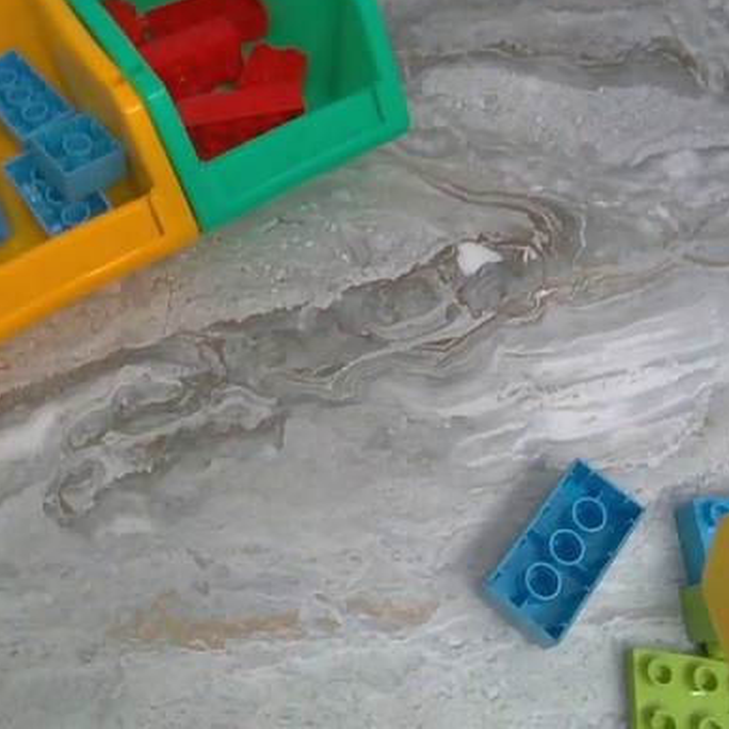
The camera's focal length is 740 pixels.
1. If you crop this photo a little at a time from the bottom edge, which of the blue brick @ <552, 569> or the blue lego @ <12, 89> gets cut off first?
The blue brick
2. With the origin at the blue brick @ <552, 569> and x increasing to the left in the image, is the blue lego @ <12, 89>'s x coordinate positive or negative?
Positive
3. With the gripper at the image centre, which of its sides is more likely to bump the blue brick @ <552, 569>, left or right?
Right
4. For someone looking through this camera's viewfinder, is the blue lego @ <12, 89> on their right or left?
Left
